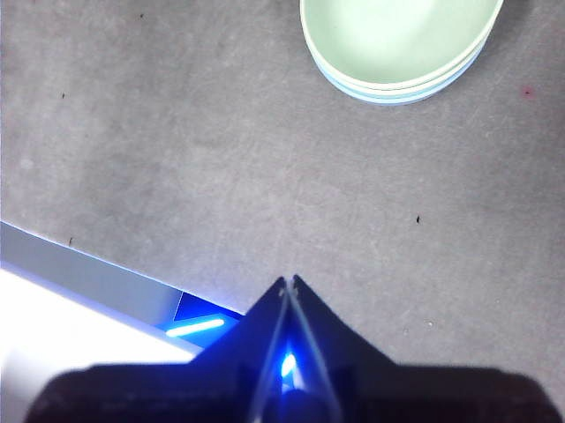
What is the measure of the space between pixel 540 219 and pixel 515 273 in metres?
0.047

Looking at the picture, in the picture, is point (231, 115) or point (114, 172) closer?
point (231, 115)

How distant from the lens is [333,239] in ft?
1.161

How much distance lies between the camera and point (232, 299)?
37.2 centimetres

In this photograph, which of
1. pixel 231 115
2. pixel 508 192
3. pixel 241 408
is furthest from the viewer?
pixel 231 115

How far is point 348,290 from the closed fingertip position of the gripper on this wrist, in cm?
22.4

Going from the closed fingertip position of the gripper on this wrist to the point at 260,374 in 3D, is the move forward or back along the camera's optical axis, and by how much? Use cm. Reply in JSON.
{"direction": "back", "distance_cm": 5.6}

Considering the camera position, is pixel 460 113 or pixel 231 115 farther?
pixel 231 115

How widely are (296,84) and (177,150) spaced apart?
0.133 metres

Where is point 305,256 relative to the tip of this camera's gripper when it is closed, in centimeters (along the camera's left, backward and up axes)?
(-1.5, -22.5, -1.6)

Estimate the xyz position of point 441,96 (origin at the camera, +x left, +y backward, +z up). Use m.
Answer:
(-0.129, -0.339, 0.097)

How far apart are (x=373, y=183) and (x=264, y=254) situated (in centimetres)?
11.8

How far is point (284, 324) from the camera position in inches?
4.35

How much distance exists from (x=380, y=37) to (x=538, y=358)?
29.4cm

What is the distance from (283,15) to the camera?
1.247 ft

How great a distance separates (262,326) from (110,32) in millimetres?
438

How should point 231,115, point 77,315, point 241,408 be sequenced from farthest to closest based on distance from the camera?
point 77,315, point 231,115, point 241,408

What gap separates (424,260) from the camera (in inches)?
13.16

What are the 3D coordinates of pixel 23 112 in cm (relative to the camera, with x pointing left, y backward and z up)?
(29.8, -44.8, 11.0)

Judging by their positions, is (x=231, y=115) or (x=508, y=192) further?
(x=231, y=115)

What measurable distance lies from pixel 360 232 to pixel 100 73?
32.1 centimetres

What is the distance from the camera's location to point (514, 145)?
0.323 m

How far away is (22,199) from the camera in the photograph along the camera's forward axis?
43.9 centimetres

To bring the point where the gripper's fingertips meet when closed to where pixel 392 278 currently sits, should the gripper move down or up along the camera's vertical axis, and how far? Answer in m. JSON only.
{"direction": "down", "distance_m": 0.033}

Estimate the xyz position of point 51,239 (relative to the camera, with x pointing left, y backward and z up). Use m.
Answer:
(0.252, -0.423, -0.031)

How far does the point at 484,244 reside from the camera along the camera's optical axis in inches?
12.74

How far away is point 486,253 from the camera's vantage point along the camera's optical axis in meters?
0.323
